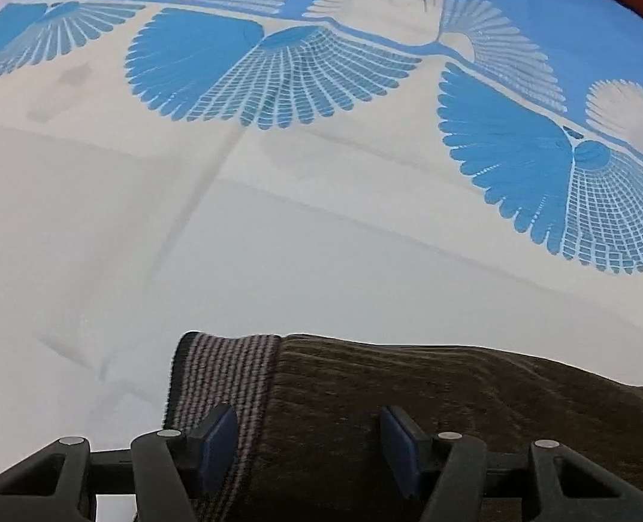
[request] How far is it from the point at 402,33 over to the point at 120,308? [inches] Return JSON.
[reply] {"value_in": 13.7}
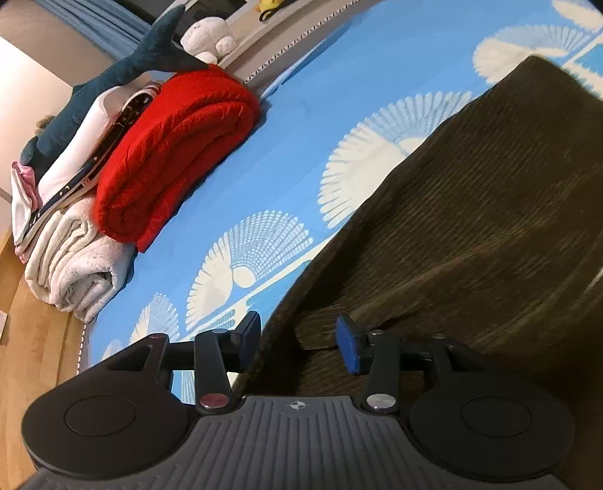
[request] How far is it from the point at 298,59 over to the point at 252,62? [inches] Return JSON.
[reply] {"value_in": 11.4}
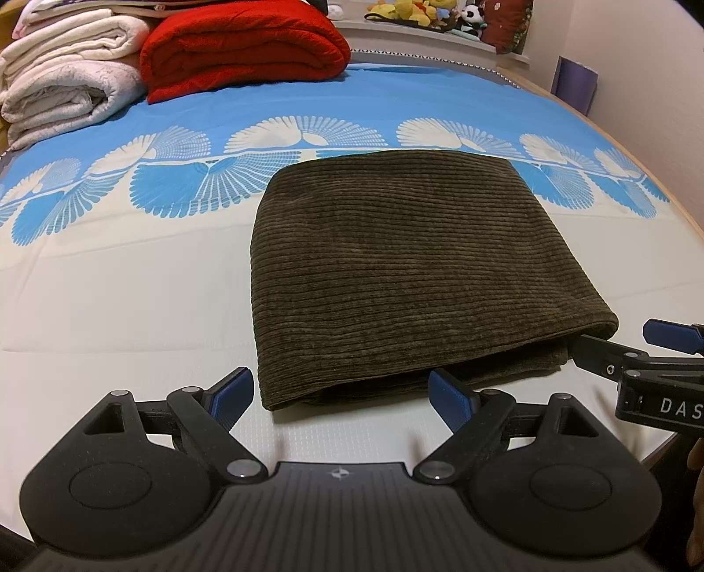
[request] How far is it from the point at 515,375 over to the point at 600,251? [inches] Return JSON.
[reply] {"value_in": 12.1}
